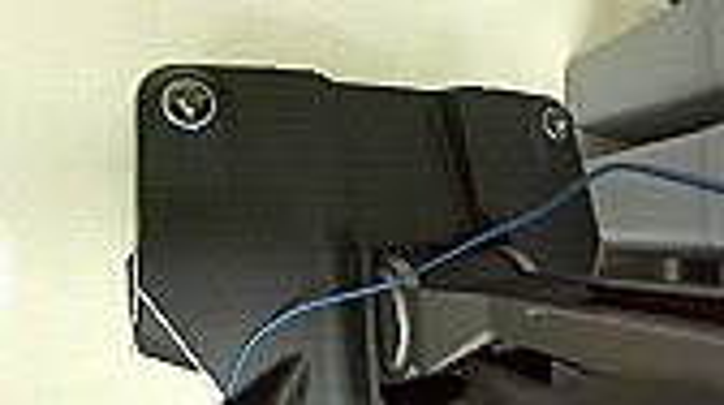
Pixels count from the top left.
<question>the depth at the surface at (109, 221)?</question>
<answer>63.4 centimeters.</answer>
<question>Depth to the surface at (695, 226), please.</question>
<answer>70.5 centimeters.</answer>
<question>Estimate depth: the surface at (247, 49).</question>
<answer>73.9 centimeters.</answer>
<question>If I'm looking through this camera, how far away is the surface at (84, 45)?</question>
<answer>64.4 centimeters.</answer>
